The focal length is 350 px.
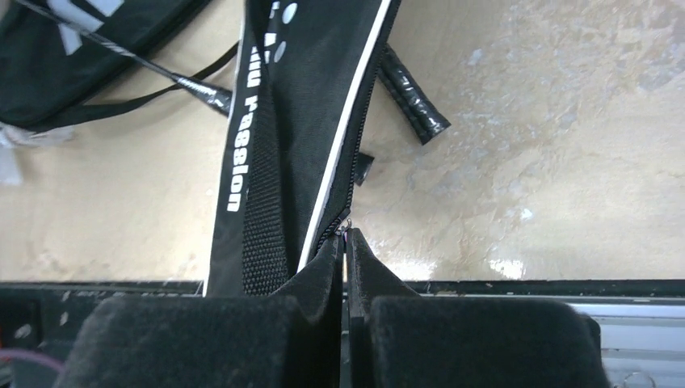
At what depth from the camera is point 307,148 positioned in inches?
6.08

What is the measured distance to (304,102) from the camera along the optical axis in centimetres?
16.4

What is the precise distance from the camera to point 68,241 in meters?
0.42

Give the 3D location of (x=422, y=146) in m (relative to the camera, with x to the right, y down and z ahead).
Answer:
(0.068, -0.050, 0.329)

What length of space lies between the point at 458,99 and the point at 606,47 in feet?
0.41

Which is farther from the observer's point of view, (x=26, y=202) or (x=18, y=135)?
(x=26, y=202)

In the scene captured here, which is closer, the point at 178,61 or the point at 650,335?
the point at 650,335

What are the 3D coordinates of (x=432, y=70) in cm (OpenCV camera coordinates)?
(7.7, -11.9, 32.3)

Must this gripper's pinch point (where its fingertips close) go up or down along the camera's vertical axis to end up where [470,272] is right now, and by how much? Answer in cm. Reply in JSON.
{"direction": "down", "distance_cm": 5.3}

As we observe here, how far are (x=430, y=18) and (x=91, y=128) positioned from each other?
389mm

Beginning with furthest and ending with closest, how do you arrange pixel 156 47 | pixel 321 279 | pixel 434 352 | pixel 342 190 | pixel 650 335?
pixel 156 47 > pixel 650 335 > pixel 342 190 > pixel 321 279 > pixel 434 352

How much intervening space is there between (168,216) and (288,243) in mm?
300

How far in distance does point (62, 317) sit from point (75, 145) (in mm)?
208

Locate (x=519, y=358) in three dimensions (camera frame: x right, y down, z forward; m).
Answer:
(0.015, 0.014, 0.031)

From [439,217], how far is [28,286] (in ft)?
1.66

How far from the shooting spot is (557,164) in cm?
30.8

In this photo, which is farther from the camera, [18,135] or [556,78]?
[18,135]

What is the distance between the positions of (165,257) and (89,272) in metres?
0.11

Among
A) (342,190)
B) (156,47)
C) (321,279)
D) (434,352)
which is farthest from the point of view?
(156,47)

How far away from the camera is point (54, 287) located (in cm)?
42.5

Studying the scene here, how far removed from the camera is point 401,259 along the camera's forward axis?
0.34m

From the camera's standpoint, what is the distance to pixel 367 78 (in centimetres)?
14.4

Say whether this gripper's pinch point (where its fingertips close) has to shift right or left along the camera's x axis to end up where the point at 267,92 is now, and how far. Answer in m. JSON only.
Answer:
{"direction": "left", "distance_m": 0.041}

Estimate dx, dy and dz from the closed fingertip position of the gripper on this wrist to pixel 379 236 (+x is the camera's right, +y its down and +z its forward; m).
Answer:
(0.031, 0.020, 0.194)

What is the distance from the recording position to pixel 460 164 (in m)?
0.32

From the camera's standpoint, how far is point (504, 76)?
1.020 ft

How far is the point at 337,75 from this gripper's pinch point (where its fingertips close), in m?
0.07
